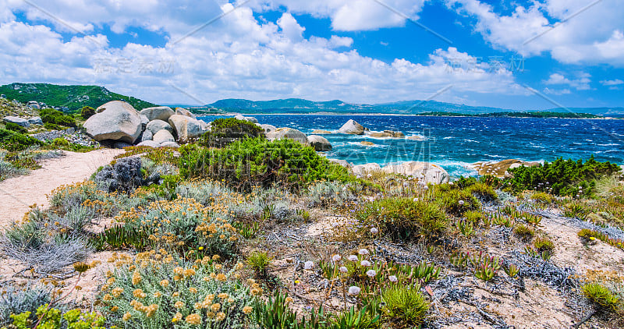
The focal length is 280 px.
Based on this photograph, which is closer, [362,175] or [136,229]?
[136,229]

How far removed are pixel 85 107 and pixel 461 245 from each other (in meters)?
29.9

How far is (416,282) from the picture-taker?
128 inches

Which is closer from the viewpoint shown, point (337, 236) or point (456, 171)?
point (337, 236)

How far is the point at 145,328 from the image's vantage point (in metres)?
2.05

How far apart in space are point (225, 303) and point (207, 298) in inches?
15.1

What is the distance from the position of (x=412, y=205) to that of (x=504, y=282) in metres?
1.53

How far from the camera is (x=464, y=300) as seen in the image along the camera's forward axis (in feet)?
10.2

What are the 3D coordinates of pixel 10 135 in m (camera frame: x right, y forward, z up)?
(-13.47, 12.62, 1.31)

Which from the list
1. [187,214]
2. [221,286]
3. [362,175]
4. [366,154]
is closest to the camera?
[221,286]

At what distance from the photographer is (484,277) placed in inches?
137

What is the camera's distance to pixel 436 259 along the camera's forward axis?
390 centimetres

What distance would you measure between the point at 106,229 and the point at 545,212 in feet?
26.5

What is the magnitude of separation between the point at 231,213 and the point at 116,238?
1596 millimetres

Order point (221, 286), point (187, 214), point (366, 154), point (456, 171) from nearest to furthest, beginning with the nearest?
point (221, 286)
point (187, 214)
point (456, 171)
point (366, 154)

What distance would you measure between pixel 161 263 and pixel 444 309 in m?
2.90

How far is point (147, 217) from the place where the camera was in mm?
4141

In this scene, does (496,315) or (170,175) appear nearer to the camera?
(496,315)

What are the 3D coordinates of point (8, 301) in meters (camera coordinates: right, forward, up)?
(-2.52, 2.34, -1.14)

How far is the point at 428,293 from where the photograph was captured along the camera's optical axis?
122 inches

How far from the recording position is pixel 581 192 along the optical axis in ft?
24.8

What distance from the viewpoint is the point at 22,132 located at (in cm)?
1566

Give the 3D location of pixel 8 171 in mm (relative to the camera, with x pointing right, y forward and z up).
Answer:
(-8641, 8039, -189)
